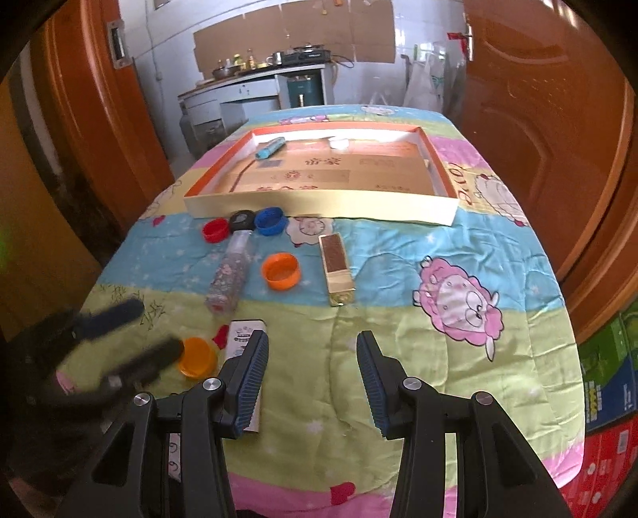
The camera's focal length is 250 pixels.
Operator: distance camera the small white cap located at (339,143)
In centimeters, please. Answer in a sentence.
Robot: Seen from the camera, the small white cap located at (339,143) lies at a depth of 33.9 centimeters.
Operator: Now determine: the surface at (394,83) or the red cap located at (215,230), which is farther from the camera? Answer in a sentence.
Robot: In this photo, of the surface at (394,83) and the red cap located at (215,230), the more distant one is the surface at (394,83).
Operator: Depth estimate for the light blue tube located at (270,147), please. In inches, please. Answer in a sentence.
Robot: The depth of the light blue tube located at (270,147) is 13.8 inches.
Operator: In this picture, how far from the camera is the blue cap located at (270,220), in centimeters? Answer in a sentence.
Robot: From the lens, the blue cap located at (270,220) is about 24.0 centimeters away.
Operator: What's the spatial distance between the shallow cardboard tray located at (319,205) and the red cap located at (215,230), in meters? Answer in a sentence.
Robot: Between the shallow cardboard tray located at (319,205) and the red cap located at (215,230), the distance is 0.115 meters.
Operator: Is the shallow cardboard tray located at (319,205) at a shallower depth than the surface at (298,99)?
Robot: yes
